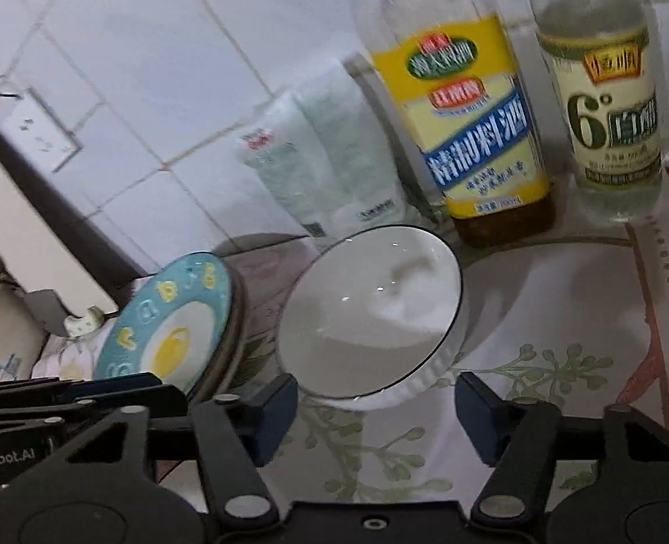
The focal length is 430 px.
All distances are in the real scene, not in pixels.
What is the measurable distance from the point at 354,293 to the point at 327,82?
14.1 centimetres

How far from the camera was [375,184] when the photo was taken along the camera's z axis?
29.6cm

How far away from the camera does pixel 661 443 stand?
6.2 centimetres

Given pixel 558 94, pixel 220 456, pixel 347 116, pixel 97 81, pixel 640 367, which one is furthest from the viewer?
pixel 97 81

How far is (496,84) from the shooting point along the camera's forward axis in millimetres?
200

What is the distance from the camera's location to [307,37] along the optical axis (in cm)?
25.6

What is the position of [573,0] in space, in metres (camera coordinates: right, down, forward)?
(0.111, -0.133, 0.154)

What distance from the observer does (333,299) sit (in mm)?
288

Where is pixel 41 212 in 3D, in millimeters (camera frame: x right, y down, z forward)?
(-367, -75, 443)

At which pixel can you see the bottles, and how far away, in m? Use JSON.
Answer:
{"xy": [461, 116], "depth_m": 0.219}

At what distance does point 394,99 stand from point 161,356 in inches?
11.89

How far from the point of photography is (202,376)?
0.30 metres

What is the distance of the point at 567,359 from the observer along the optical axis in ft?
0.70

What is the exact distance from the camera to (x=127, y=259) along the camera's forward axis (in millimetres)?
539

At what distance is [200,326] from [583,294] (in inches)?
11.94

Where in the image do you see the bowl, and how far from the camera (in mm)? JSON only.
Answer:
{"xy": [373, 309], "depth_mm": 291}

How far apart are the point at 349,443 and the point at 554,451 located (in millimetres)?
197

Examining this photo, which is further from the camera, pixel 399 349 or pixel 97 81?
pixel 97 81

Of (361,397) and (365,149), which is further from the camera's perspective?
(365,149)
